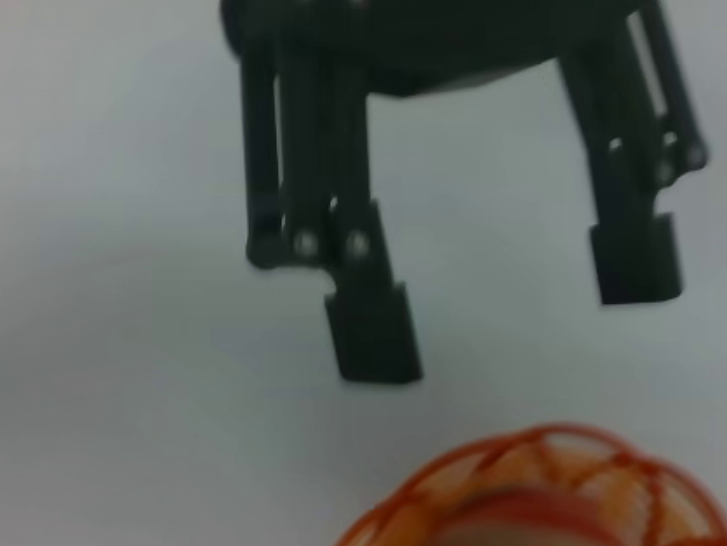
The camera is separated from the spot at (226, 193) by 347 millimeters.
The spot at (230, 390) appears at a camera distance of 312 millimeters.
The distance between the lens and the spot at (230, 545) is 289 millimeters.
Going straight from the spot at (230, 545) to the spot at (39, 80) covers 168 millimeters.
In camera coordinates, the spot at (284, 279) has a depth of 335 millimeters.
The distance between the lens and the spot at (39, 80) is 355 millimeters.
